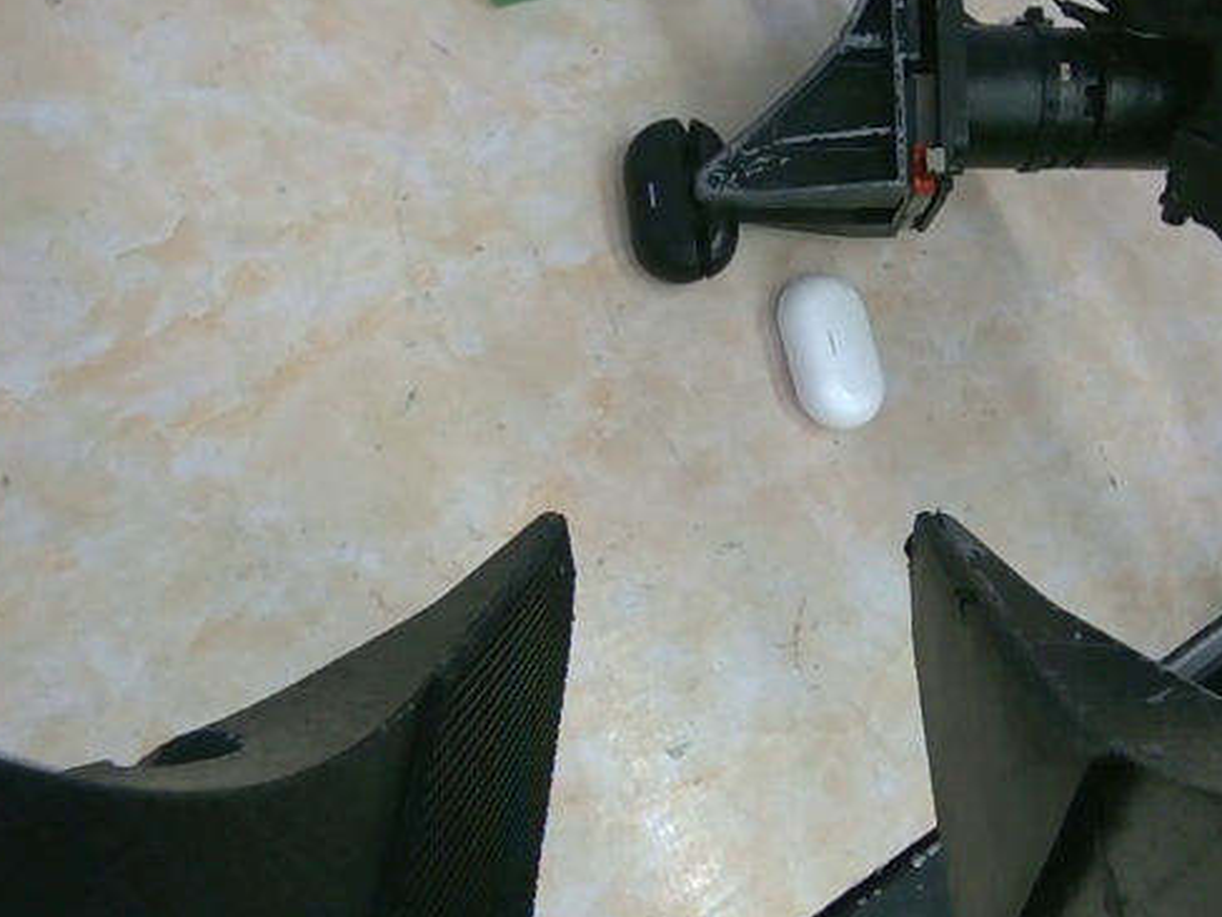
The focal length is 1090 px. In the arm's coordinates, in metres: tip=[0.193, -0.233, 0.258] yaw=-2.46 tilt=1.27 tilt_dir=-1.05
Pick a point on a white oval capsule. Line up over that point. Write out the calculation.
White oval capsule: at (825, 326)
Going straight down, the gripper lands at: (398, 696)
Gap right in the image ~ 0.148 m
Gap up in the image ~ 0.151 m
Image right, in the arm's axes = (cos(yaw), sin(yaw)) = (cos(-2.46), sin(-2.46)) = (-0.777, -0.630)
Image up, in the arm's axes = (-sin(yaw), cos(yaw)) = (0.630, -0.777)
Move = gap right * image right + gap up * image up = 0.148 * (-0.777, -0.630) + 0.151 * (0.630, -0.777) = (-0.020, -0.211) m
New position = tip + move = (0.193, -0.233) + (-0.020, -0.211) = (0.173, -0.444) m
Length of the move = sqrt((-0.020)**2 + (-0.211)**2) = 0.212 m
Already lined up (within 0.02 m)? 0.212 >= 0.02, so no
